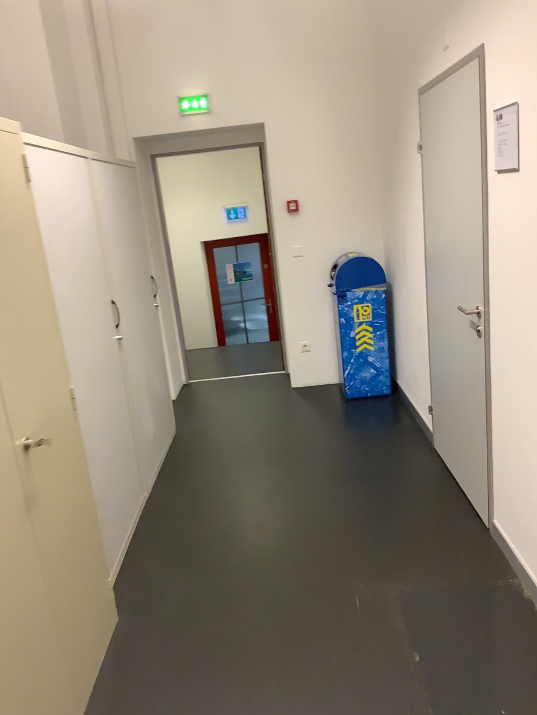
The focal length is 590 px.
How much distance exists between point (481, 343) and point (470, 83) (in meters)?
1.01

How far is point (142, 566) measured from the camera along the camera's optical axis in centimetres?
268

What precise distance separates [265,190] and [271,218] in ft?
0.71

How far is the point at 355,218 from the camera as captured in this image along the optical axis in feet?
15.4

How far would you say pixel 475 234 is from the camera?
2.49 meters

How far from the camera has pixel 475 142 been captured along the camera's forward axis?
7.60 ft

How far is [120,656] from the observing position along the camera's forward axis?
7.13ft

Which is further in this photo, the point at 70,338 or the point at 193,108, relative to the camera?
the point at 193,108

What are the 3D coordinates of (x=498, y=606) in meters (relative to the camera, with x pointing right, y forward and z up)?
(0.86, 2.22, -0.96)

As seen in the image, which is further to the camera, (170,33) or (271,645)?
(170,33)

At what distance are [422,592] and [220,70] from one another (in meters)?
3.79

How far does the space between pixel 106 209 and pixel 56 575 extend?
2013 mm

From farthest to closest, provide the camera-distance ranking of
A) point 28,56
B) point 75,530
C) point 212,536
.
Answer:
point 28,56 > point 212,536 > point 75,530

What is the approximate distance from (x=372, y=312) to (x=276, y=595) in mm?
2458

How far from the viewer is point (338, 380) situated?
4.97 m

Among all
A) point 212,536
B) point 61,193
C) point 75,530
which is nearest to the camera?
point 75,530

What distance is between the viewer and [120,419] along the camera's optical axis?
3.04 m

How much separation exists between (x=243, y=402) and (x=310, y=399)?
54 cm

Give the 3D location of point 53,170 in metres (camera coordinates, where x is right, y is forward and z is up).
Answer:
(-0.85, 2.37, 0.71)

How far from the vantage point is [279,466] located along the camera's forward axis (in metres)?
3.56

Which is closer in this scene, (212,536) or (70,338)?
(70,338)

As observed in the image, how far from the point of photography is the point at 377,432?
395 cm

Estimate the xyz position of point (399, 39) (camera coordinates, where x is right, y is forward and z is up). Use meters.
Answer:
(0.78, 3.47, 1.82)
